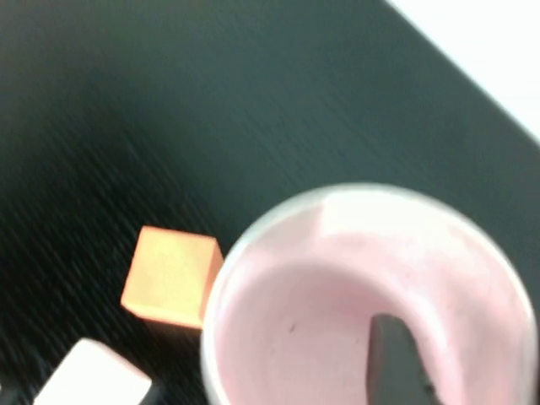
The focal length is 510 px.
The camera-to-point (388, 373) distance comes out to eighty-six millimetres.
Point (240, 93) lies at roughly three hundred seventeen millimetres from the camera.
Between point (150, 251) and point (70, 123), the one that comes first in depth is point (150, 251).
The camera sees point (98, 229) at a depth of two hundred eighty-seven millimetres.
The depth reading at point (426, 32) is three hundred thirty-two millimetres.
